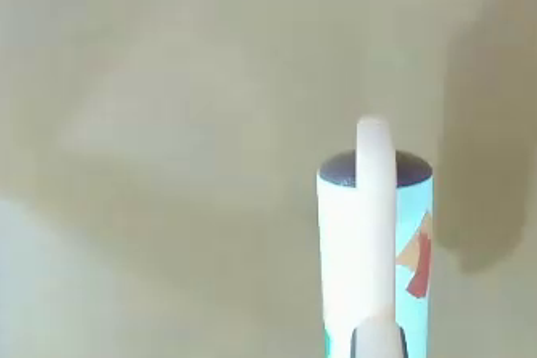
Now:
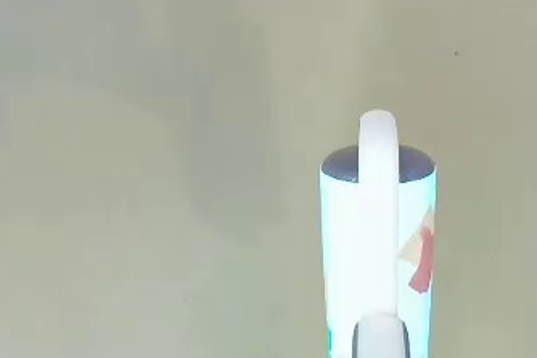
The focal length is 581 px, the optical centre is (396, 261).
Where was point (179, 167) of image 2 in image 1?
out of view
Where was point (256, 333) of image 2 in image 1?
out of view
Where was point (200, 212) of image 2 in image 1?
out of view
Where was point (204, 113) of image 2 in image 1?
out of view
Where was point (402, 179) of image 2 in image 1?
moved
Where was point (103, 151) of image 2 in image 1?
out of view
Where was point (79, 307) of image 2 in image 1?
out of view
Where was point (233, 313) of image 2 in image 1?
out of view
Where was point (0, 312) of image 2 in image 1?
out of view
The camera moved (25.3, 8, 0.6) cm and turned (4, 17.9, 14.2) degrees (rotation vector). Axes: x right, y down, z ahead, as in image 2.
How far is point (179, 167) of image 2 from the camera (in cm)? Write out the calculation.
Same point in image 1: out of view, so can't triangulate
Depth ≈ 34.4 cm
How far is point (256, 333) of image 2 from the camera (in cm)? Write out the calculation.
Same point in image 1: out of view, so can't triangulate
Depth ≈ 38.7 cm
